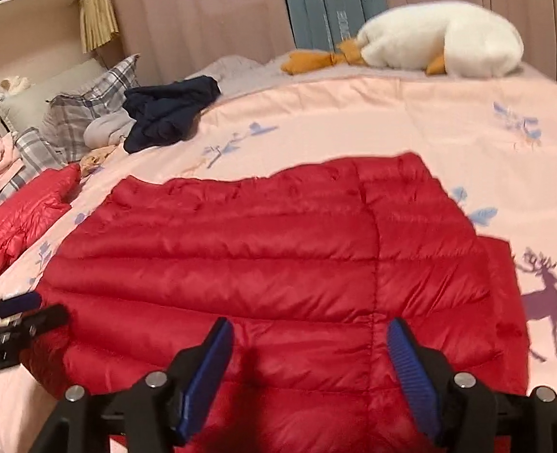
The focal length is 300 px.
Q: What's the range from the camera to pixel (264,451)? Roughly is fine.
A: 10 centimetres
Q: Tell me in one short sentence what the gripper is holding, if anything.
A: The gripper's fingers are open in front of a red puffy item and don't appear to be holding anything.
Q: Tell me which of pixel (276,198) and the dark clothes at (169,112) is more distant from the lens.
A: the dark clothes at (169,112)
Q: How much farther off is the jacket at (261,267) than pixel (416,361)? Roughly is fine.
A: 8 centimetres
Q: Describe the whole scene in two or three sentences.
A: A red, quilted puffy item lies on a bed with a pale peach cover decorated with bluish and purple designs. Behind it are a dark piece of clothing, plaid pillows and a white plush toy with orange-yellow parts, and another red puffy item is at the left edge. Black gripper parts with blue pads reach in from the bottom and left.
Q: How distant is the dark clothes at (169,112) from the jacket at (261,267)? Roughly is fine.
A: 74 centimetres
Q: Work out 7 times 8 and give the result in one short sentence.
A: 7 times 8 is 56.
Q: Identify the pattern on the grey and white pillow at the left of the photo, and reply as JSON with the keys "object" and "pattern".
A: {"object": "pillow", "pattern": "plaid"}
